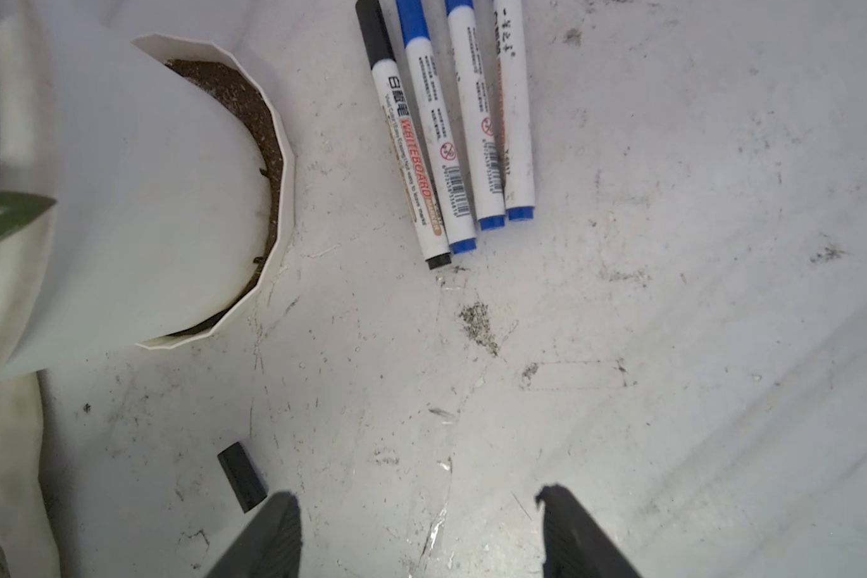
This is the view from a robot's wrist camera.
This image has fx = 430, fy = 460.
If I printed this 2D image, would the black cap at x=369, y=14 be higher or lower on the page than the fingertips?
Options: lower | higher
higher
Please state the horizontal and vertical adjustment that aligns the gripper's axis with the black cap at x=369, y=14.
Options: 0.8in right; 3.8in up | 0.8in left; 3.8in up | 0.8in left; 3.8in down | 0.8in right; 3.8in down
0.8in left; 3.8in up
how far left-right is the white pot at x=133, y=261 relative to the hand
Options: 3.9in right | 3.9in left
3.9in left
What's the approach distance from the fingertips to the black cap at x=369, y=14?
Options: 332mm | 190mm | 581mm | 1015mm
190mm
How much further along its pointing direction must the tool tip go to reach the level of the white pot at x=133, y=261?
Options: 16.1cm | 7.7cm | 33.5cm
7.7cm
